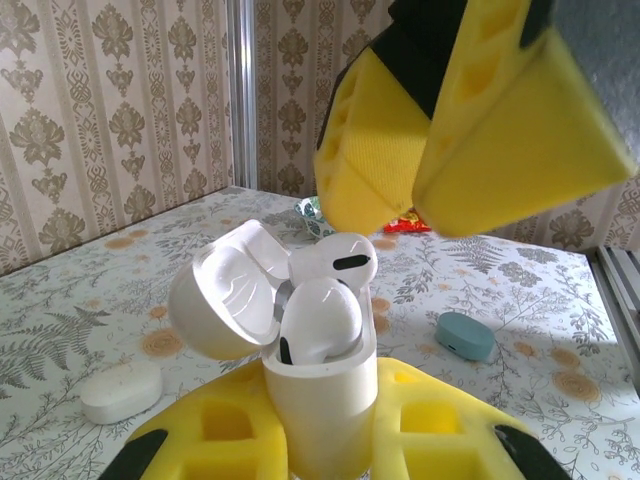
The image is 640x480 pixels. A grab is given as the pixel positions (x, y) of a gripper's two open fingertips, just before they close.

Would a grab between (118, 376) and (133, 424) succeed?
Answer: Yes

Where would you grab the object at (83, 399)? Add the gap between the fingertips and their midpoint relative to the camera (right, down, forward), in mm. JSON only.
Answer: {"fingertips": [[72, 403], [175, 380]], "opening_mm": 79, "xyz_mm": [-165, 127, 324]}

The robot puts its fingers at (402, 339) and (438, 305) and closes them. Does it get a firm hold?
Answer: No

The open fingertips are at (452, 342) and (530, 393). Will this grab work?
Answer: No

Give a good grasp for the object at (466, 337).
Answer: [[430, 321], [500, 363]]

